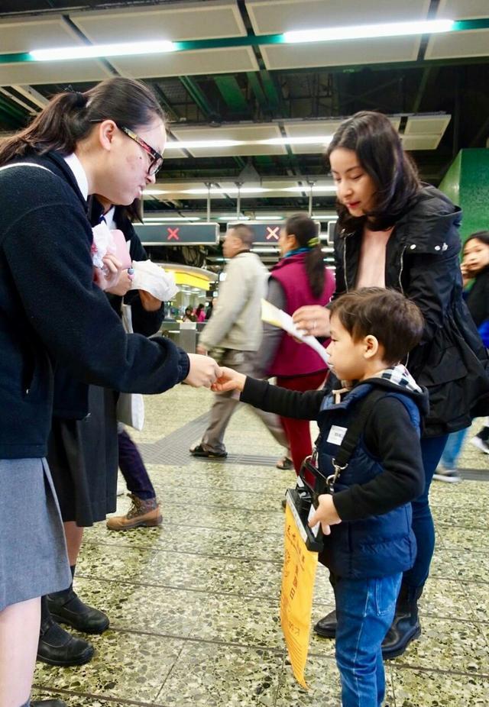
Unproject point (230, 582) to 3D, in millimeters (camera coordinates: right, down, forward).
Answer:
(-55, 890, 2053)

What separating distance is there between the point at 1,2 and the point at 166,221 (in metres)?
9.01

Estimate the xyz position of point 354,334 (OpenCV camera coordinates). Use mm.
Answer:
(251, -44, 1199)

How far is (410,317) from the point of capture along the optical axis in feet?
3.91

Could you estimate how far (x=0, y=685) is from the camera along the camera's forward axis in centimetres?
101

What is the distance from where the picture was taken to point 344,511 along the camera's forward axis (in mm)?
1089

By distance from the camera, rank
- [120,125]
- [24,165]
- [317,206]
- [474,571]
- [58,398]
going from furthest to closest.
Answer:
1. [317,206]
2. [474,571]
3. [58,398]
4. [120,125]
5. [24,165]

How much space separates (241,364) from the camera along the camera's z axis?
362 cm

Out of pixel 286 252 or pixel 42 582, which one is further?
pixel 286 252

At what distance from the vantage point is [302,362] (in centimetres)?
284

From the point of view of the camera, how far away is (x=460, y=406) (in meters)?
1.44

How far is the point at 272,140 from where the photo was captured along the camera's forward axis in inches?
324

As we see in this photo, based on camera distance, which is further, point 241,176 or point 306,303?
point 241,176

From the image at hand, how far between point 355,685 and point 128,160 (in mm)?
1272

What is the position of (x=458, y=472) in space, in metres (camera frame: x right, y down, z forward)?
(1.48, 0.82, 3.64)

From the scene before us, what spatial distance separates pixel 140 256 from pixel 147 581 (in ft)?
4.09

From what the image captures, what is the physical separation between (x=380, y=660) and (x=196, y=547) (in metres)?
1.22

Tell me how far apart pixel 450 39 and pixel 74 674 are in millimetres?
6087

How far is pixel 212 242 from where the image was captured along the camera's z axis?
10.7 metres

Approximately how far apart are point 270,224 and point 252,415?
5156 millimetres

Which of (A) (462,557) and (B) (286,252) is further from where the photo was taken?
(B) (286,252)

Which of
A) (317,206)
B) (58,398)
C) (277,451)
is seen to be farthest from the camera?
(317,206)

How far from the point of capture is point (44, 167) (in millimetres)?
1005
